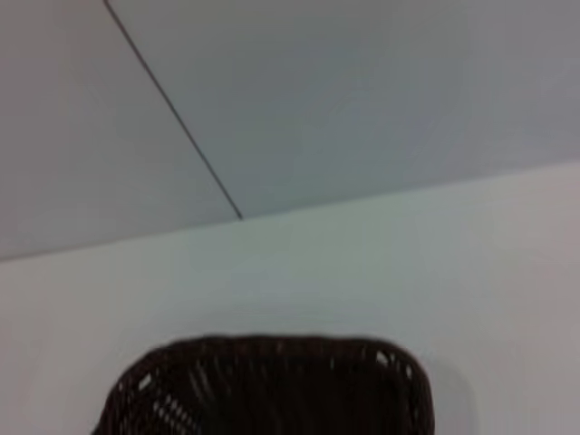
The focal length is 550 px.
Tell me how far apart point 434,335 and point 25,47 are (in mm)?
362

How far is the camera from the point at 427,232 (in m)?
0.468

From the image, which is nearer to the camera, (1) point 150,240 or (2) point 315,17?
(2) point 315,17

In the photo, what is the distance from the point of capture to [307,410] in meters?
0.364

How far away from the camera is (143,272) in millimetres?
561

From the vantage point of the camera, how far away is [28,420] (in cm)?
47.8

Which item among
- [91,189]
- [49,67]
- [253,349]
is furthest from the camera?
[91,189]

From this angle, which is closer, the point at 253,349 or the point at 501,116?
the point at 253,349

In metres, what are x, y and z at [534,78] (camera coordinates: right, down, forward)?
(0.169, -0.100, 0.394)

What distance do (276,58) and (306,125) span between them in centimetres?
6.9

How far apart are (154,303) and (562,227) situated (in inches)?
14.23

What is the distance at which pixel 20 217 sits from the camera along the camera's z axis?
0.584 metres

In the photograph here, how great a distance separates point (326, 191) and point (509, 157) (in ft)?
0.527

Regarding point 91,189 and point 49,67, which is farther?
point 91,189

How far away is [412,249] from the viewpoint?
18.17 inches

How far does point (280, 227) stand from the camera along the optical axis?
1.763 feet

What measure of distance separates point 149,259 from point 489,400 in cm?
35.8

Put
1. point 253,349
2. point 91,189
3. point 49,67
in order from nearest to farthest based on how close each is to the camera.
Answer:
point 253,349
point 49,67
point 91,189

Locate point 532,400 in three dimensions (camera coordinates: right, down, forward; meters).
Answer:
(0.148, 0.114, 0.347)

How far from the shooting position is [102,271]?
1.919ft

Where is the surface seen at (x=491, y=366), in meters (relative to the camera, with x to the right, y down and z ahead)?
(0.131, 0.099, 0.370)

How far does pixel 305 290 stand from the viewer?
471mm

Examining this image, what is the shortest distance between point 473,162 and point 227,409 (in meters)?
0.282
